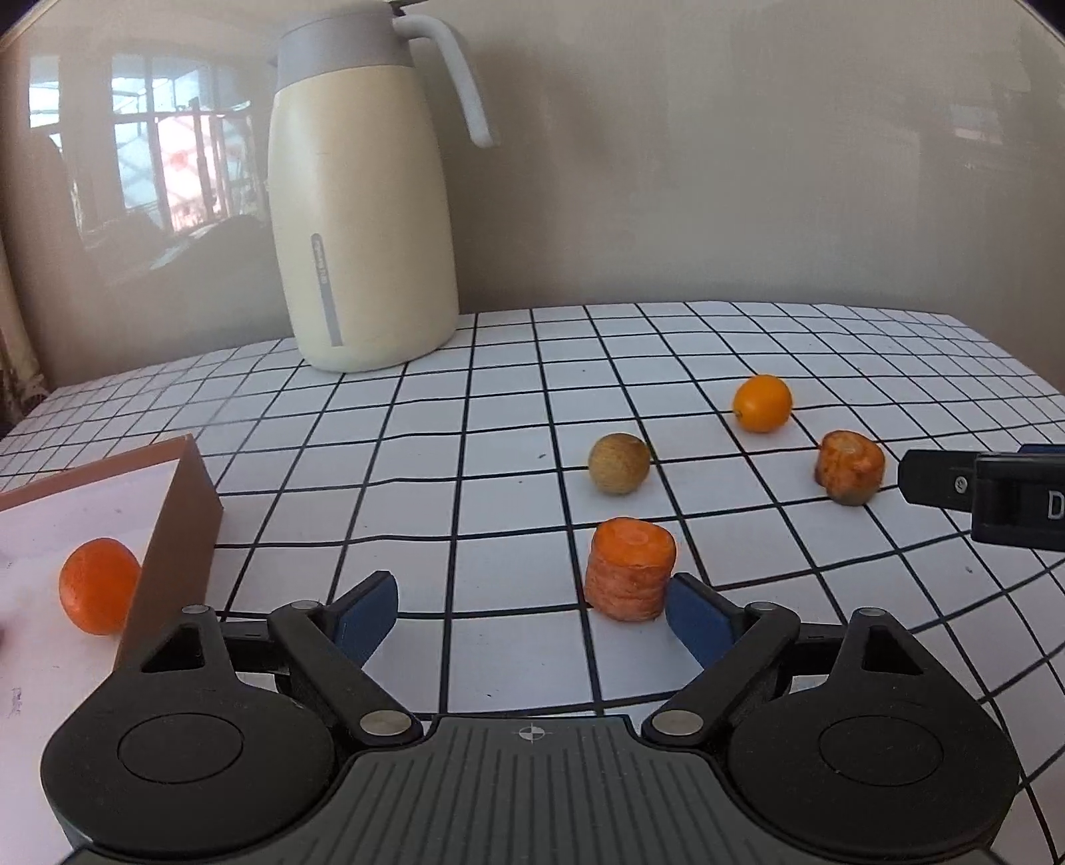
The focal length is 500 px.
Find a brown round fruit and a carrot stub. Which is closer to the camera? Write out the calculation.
Brown round fruit: pixel (619, 460), depth: about 20.4 cm
Carrot stub: pixel (634, 553), depth: about 14.0 cm
Comparison: 14.0 < 20.4
Closer: carrot stub
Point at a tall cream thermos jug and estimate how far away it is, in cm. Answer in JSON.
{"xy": [357, 175], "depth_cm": 26.4}
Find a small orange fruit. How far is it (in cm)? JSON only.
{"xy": [759, 404], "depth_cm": 23.6}
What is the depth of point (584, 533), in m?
0.198
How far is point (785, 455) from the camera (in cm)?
23.2
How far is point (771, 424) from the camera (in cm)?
23.9
